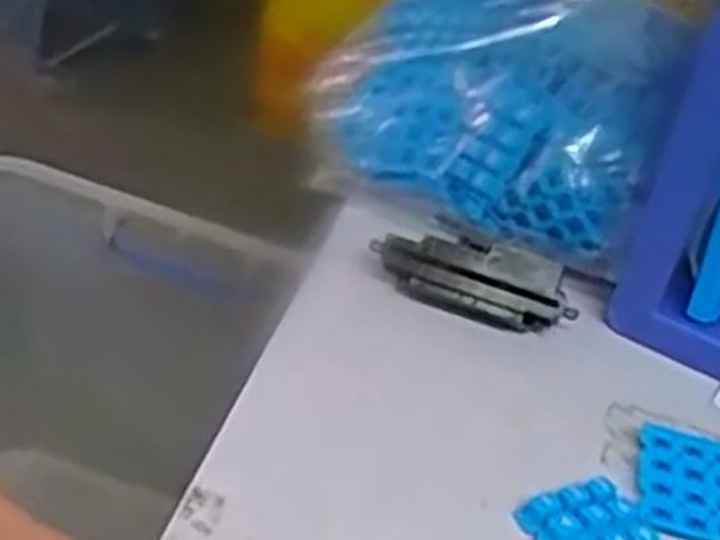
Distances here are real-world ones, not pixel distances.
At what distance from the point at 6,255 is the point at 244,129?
72.5 centimetres

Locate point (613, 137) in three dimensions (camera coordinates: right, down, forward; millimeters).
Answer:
(134, -70, 550)

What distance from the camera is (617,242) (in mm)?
546

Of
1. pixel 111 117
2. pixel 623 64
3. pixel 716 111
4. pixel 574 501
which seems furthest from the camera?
pixel 111 117

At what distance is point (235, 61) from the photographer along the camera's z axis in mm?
1747

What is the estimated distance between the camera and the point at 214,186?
6.083 ft

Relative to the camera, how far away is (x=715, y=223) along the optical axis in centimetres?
51.5

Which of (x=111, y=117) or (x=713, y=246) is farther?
(x=111, y=117)

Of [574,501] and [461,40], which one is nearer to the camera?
[574,501]

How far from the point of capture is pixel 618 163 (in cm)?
54.2

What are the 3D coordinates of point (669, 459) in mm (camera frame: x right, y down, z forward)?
(142, 87, 483)

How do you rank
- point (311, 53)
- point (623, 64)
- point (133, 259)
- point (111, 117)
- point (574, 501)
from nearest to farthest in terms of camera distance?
point (574, 501) < point (623, 64) < point (133, 259) < point (311, 53) < point (111, 117)

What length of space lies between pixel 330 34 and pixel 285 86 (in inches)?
5.16

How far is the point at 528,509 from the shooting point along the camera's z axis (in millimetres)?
452

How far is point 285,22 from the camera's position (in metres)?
1.70

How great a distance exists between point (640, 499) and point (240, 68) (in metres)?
1.40

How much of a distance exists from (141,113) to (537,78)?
136.6 centimetres

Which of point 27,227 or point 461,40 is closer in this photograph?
point 461,40

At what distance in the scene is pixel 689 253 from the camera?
0.54 m

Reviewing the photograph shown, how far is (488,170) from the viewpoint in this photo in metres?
0.57

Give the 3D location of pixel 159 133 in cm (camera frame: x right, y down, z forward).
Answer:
(-34.5, -23.6, 186.5)

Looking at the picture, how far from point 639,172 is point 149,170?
1.47m

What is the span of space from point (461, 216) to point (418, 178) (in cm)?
3.2
